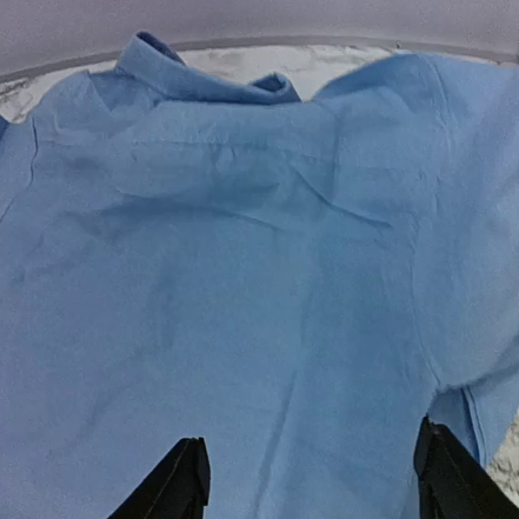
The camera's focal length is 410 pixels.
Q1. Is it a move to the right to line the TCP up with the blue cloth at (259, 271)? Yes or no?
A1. no

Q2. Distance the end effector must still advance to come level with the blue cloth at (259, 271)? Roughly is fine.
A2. 8 inches

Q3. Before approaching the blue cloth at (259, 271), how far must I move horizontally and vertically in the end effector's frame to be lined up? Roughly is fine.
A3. 1 inch left, 2 inches down

